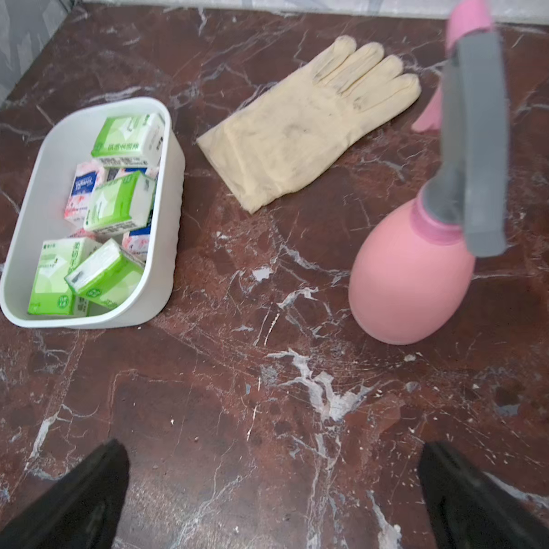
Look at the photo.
(1) Tell me the distance between the camera and the pink spray bottle.
Solution: 167 millimetres
(2) Measure the cream glove for me, longest side.
Solution: 249 millimetres
